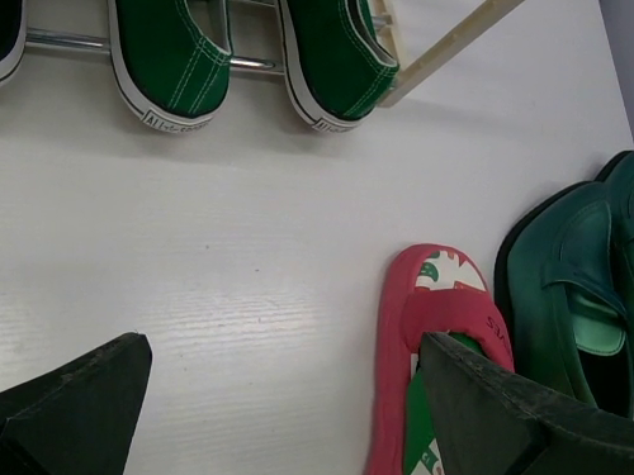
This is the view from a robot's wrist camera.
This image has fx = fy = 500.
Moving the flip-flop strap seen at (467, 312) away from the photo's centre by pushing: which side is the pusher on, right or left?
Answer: Left.
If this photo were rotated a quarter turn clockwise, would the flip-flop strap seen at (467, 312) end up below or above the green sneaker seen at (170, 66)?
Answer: Below.
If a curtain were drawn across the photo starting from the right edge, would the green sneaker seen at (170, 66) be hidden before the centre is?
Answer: No.
